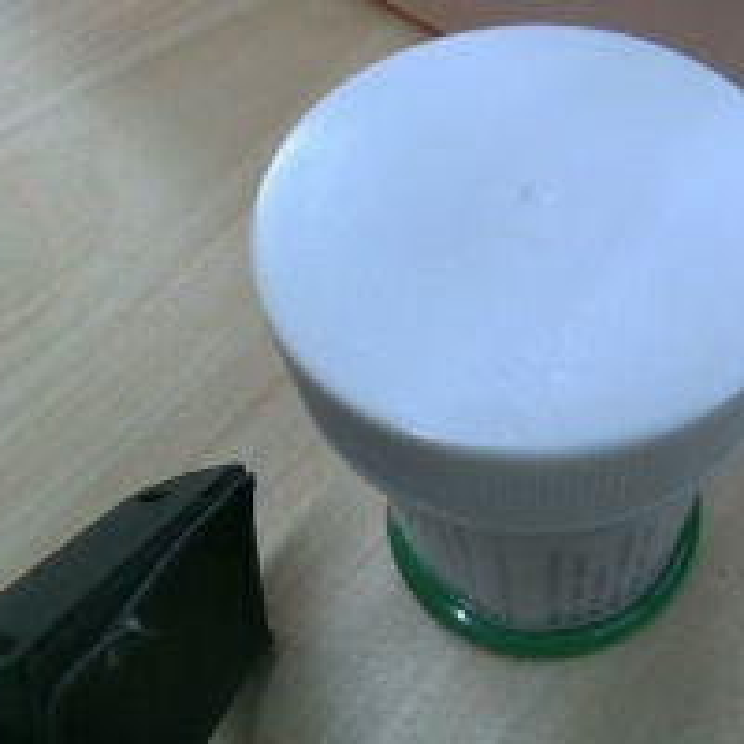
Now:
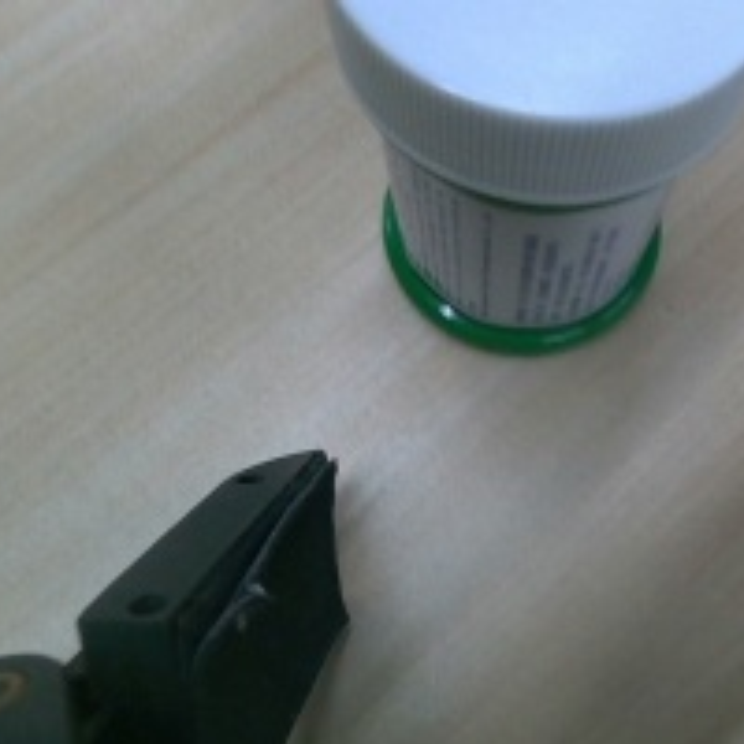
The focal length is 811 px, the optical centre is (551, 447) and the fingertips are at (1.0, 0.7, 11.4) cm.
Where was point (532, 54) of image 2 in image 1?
[529, 377]
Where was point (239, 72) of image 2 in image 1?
[231, 382]
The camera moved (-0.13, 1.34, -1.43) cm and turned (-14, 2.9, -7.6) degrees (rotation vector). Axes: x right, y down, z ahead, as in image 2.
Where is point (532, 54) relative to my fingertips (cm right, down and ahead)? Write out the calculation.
Match in image 1: (529, 377)
Lens distortion: small
With the camera's turn undone = (529, 377) rotated by (14, -2.9, 7.6) degrees = (509, 164)
Parallax in y = 164 − 54 = 110 px
Pixels from centre = 164 − 447 = -283 px
Depth = (focal length × move down − pixels from centre × move ahead) / parallax = (811 × 1.34 − (-283) × (-1.43)) / 110 = (1086.74 − 404.69) / 110 = 682.05 / 110 = 6.2 cm
Right of the camera = (x − centre x) × depth / focal length = (532 − 551) × 6.2 / 811 = -0.1 cm
Down from the camera = (y − centre y) × depth / focal length = (54 − 447) × 6.2 / 811 = -3.0 cm
Offset = (right, down, depth) − fingertips = (-0.1, -3.0, 6.2) − (1.0, 0.7, 11.4) = (-1.1, -3.7, -5.2) cm
Would the fingertips close on that exact spot? no
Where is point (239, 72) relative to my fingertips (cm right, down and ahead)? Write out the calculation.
Match in image 1: (231, 382)
Lens distortion: small
With the camera's turn undone = (231, 382) rotated by (14, -2.9, 7.6) degrees = (188, 122)
Parallax in x = 188 − 239 = -51 px
Pixels from centre = 188 − 551 = -363 px
Depth = (focal length × move right − pixels from centre × move ahead) / parallax = (811 × (-0.13) − (-363) × (-1.43)) / (-51) = (-105.43 − 519.09) / (-51) = -624.52 / (-51) = 12.2 cm
Right of the camera = (x − centre x) × depth / focal length = (239 − 551) × 12.2 / 811 = -4.7 cm
Down from the camera = (y − centre y) × depth / focal length = (72 − 447) × 12.2 / 811 = -5.6 cm
Offset = (right, down, depth) − fingertips = (-4.7, -5.6, 12.2) − (1.0, 0.7, 11.4) = (-5.7, -6.3, 0.8) cm
Would the fingertips close on that exact spot? no
